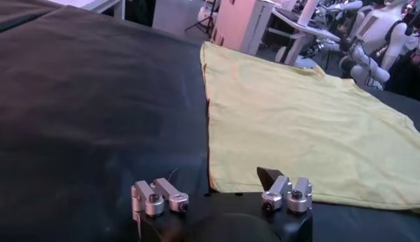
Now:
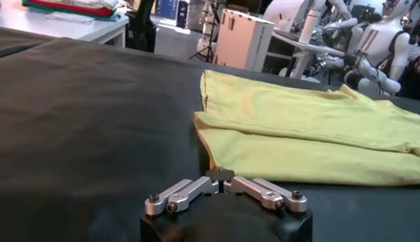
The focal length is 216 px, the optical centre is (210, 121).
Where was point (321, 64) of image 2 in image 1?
[319, 46]
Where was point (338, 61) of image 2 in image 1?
[336, 45]
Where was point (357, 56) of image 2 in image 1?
[353, 42]
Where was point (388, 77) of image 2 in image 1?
[379, 66]
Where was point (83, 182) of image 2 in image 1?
[100, 137]
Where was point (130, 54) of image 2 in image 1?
[131, 28]
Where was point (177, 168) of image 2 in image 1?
[169, 132]
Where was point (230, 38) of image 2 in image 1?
[230, 12]
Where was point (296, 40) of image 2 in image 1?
[295, 21]
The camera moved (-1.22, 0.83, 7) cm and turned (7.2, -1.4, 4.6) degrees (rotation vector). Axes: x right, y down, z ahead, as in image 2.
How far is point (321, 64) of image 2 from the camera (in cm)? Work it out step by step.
Same point in image 1: (319, 46)
Lens distortion: small
Without the rotation = (319, 46) rotated by (-7.2, 1.4, -4.6) degrees = (316, 66)
Disparity in x = 316 - 321 = -5 px, too small to triangulate
Depth by eye ≈ 212.6 cm
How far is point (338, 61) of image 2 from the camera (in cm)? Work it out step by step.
Same point in image 1: (336, 45)
Lens distortion: small
Without the rotation = (336, 45) rotated by (-7.2, 1.4, -4.6) degrees = (333, 64)
Disparity in x = 333 - 338 = -5 px, too small to triangulate
Depth by eye ≈ 214.4 cm
